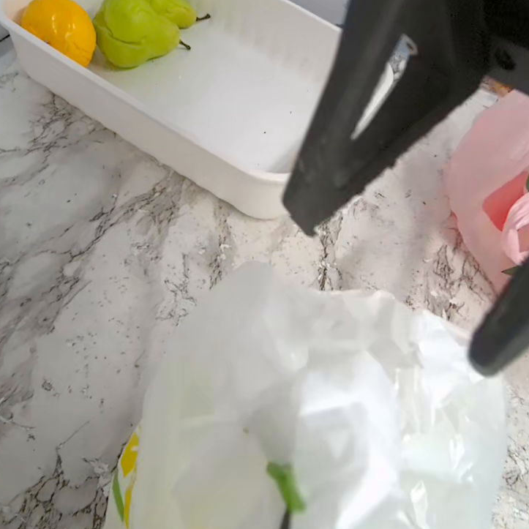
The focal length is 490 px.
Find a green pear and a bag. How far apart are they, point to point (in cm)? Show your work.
Green pear: at (139, 37), depth: about 50.8 cm
Bag: at (524, 159), depth: about 43.3 cm
Difference across the image: about 38.6 cm
Depth difference = 50.8 - 43.3 = 7.5 cm
Straight-line distance = sqrt(difference across the image^2 + depth difference^2) = sqrt(38.6^2 + 7.5^2) = 39.3 cm
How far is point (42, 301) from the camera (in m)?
0.37
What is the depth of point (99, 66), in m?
0.53
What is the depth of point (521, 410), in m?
0.40
